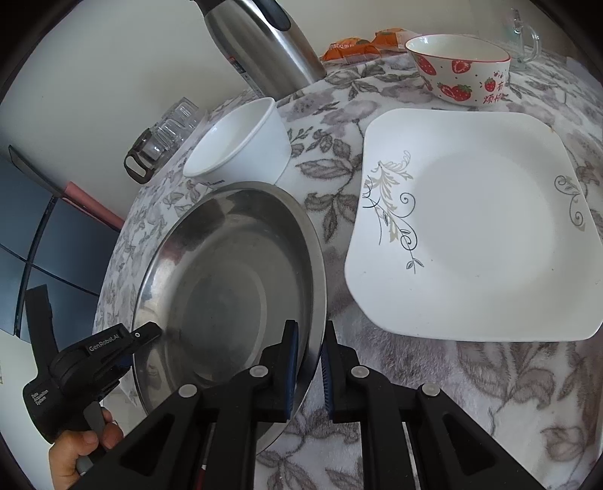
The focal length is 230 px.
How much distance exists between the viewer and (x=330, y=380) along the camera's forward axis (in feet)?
0.249

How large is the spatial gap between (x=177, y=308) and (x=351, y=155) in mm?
231

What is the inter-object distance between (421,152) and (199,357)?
0.249 meters

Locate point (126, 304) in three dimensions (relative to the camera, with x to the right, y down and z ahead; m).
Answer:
(-0.308, 0.066, 0.306)

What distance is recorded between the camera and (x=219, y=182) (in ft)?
0.641

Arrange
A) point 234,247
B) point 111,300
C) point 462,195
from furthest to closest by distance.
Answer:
1. point 111,300
2. point 234,247
3. point 462,195

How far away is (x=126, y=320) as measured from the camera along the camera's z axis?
28.8 cm

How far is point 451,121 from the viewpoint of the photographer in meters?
0.126

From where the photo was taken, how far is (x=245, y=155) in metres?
0.172

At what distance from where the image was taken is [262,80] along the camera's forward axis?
0.272m

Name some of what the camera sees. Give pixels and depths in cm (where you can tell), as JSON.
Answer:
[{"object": "square white plate", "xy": [475, 225], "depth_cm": 11.3}, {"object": "white bowl", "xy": [241, 145], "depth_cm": 16.2}, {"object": "strawberry-print bowl", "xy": [457, 65]}]

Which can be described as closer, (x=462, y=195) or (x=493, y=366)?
(x=493, y=366)

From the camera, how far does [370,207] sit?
13.4cm

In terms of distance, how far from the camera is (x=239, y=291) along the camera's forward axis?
0.183 metres

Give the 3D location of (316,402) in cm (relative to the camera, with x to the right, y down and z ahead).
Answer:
(0.6, 8.3, 12.3)

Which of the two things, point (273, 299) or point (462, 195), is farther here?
point (273, 299)

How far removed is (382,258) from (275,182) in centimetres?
14.8

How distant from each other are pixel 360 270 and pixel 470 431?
0.090 m
